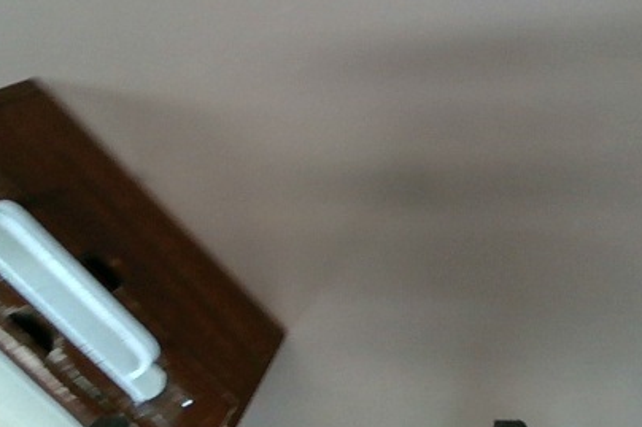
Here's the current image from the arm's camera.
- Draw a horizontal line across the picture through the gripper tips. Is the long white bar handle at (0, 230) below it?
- No.
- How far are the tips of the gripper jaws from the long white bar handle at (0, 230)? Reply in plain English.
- From the fingertips, the distance to the long white bar handle at (0, 230) comes to 38.0 centimetres.
